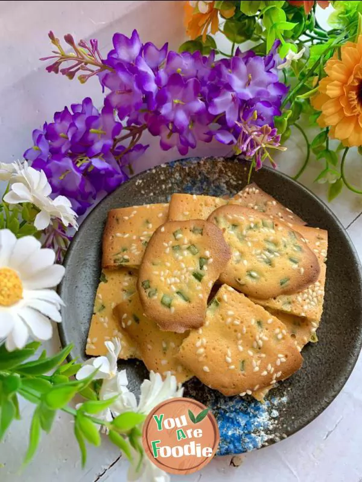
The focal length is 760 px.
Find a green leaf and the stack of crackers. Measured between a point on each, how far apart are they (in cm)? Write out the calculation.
Green leaf: pixel (44, 363), depth ≈ 41.4 cm
Stack of crackers: pixel (212, 289), depth ≈ 53.5 cm
Offset across the image ≈ 10.2 cm
Depth offset = 53.5 - 41.4 = 12.1 cm
Distance = sqrt(offset across the image^2 + depth offset^2) = sqrt(10.2^2 + 12.1^2) = 15.8 cm
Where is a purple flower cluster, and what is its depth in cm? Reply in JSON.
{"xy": [190, 91], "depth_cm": 52.8}
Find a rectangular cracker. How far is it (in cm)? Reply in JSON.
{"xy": [239, 346], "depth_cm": 51.4}
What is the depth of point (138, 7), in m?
0.615
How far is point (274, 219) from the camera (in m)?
0.544
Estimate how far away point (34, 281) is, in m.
0.404
